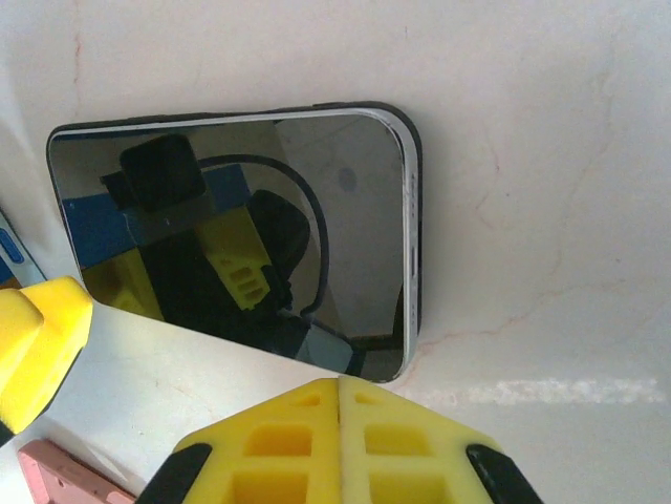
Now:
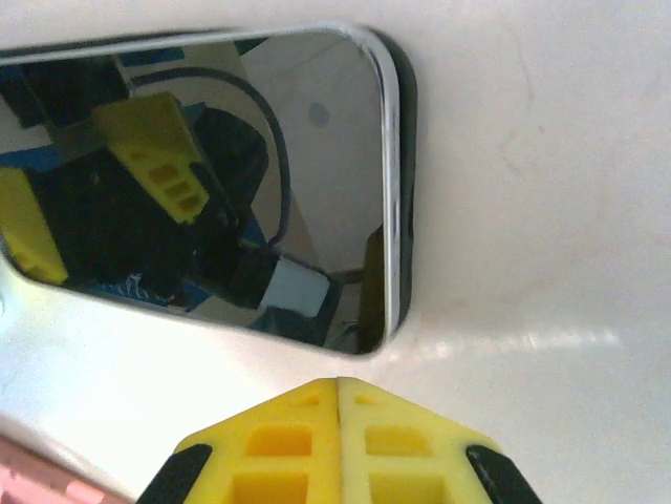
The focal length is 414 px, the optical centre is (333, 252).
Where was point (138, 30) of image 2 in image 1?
[199, 110]
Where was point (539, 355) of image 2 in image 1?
[517, 382]
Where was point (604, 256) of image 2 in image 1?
[565, 297]
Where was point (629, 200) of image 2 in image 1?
[580, 251]
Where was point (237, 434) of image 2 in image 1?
on the gripper
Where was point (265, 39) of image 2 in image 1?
[294, 120]
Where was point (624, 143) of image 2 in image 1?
[572, 206]
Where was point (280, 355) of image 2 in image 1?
[299, 376]
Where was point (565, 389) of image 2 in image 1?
[542, 414]
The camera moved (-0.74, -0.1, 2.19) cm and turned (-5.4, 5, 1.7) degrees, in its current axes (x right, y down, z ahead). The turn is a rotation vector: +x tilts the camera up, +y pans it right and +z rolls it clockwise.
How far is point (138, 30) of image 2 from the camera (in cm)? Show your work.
Same point in image 1: (199, 110)
Lens distortion: small
With the camera's turn undone = (199, 110) rotated by (5.4, -5, -1.7) degrees = (147, 64)
Shift in y = 64 − 30 = 34 px
Pixels from centre = 64 − 252 = -188 px
Depth = (focal length × move down − pixels from centre × move ahead) ÷ shift = (414 × (-0.1) − (-188) × 2.19) ÷ 34 = (-41.4 − (-411.72)) ÷ 34 = 370.32 ÷ 34 = 10.9 cm
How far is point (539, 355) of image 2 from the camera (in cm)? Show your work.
Same point in image 1: (517, 382)
Lens distortion: small
With the camera's turn undone = (517, 382) rotated by (5.4, -5, -1.7) degrees = (474, 332)
Shift in x = 474 − 539 = -65 px
Pixels from centre = 474 − 333 = 141 px
Depth = (focal length × move right − pixels from centre × move ahead) ÷ shift = (414 × (-0.74) − 141 × 2.19) ÷ (-65) = (-306.36 − 308.79) ÷ (-65) = -615.15 ÷ (-65) = 9.5 cm
